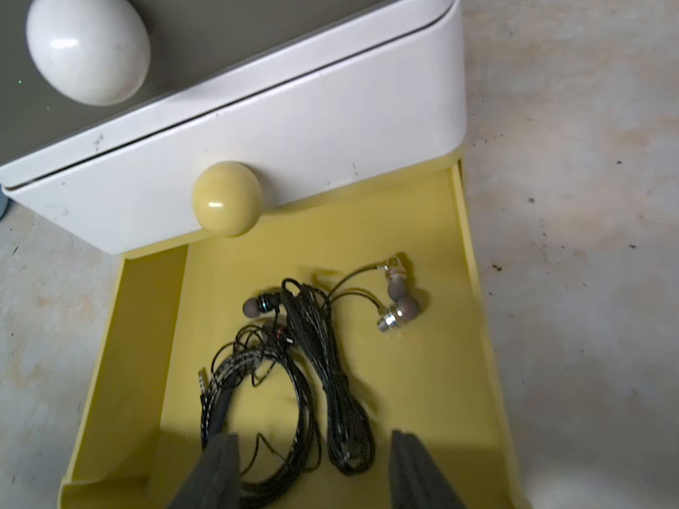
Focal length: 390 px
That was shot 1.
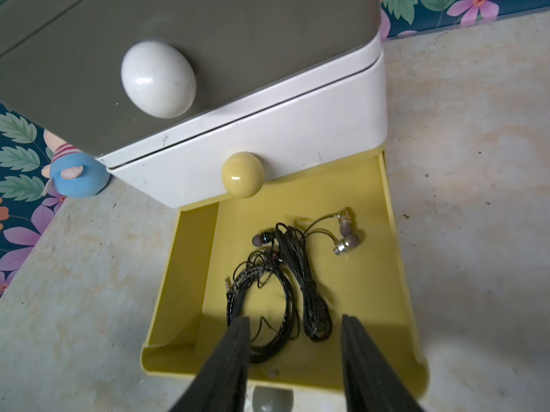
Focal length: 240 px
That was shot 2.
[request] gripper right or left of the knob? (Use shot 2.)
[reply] right
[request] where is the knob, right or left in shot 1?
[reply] left
